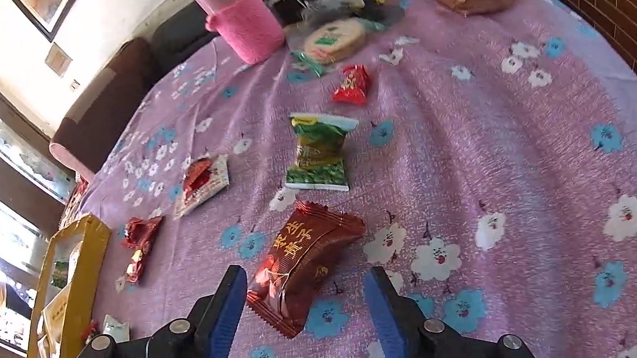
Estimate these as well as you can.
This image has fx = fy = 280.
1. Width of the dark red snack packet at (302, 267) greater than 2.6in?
no
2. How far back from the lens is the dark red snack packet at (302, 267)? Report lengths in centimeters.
14.1cm
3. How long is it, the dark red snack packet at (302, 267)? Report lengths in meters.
0.072m
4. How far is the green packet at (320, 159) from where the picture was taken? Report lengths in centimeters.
19.5cm
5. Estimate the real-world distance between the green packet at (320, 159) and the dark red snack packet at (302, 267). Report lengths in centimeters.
8.3cm
